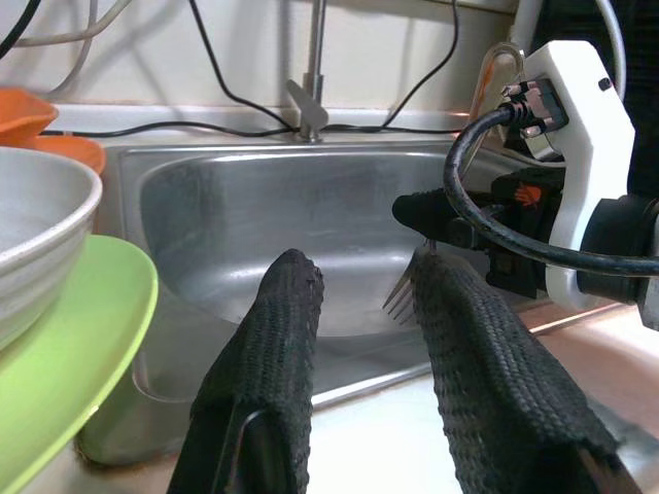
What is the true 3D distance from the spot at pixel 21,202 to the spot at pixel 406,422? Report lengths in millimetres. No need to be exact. 190 millimetres.
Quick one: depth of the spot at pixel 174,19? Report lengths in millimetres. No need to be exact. 504 millimetres.
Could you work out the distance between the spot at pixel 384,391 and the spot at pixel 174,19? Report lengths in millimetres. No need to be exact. 518 millimetres.
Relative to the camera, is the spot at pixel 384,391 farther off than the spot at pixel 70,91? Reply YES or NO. NO.
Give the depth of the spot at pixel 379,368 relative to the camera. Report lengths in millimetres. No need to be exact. 187 millimetres.
